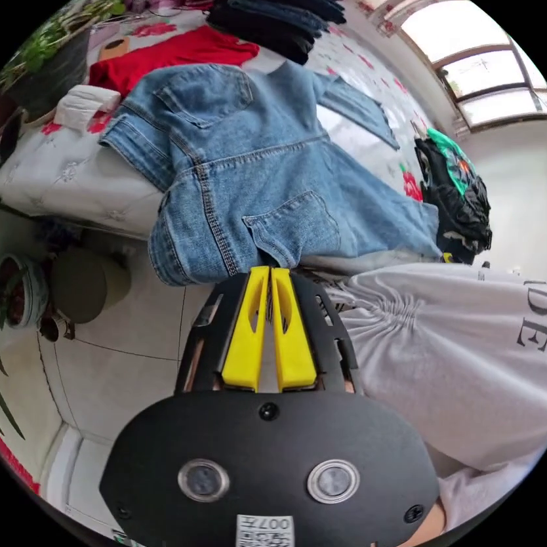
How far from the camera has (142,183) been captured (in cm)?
21.2

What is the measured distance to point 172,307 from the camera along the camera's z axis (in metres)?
0.968

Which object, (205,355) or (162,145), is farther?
(162,145)

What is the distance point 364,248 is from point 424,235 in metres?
0.324

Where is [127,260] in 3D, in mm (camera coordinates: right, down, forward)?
(-833, -71, 852)

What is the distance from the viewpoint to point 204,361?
0.065 m

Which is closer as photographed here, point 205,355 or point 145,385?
point 205,355

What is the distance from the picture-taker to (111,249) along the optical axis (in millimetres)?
799

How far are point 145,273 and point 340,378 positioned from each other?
1134 millimetres

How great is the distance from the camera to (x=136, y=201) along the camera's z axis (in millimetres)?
217

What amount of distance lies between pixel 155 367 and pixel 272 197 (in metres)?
1.153

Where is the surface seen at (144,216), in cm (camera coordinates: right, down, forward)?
(-20.3, -8.8, 23.9)

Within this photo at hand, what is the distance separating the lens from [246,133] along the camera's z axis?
0.223 m

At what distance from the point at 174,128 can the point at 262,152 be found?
0.138 meters

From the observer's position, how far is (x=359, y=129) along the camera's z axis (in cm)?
44.2

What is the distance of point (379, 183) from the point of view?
1.327 ft

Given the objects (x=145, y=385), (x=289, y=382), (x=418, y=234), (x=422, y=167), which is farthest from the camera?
(x=145, y=385)

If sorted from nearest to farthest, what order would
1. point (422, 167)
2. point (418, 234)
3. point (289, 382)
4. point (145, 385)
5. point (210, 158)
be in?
point (289, 382), point (210, 158), point (418, 234), point (422, 167), point (145, 385)

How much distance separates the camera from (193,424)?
0.041 meters

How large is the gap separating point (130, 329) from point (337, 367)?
3.822ft

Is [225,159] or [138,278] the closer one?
[225,159]

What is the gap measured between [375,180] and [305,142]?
9.05 inches

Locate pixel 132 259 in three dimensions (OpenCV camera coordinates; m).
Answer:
(-0.809, -0.075, 0.867)
